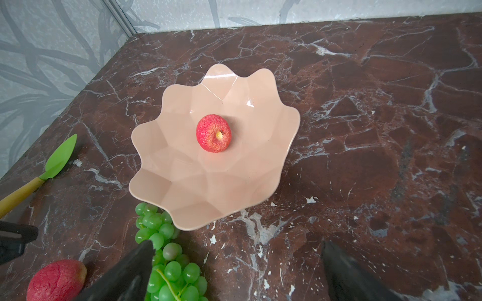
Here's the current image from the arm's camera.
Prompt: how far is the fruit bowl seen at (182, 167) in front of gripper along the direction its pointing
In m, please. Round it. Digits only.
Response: 0.18

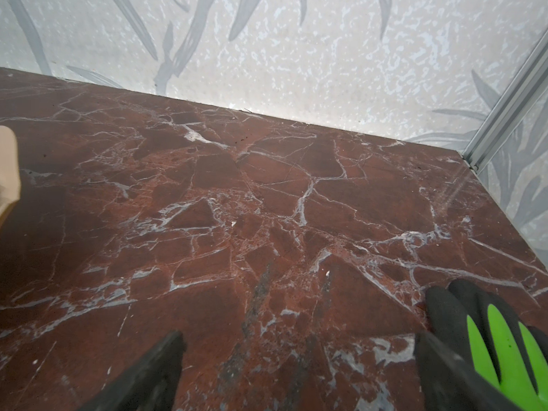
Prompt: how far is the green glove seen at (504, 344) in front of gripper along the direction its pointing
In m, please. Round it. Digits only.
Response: 0.04

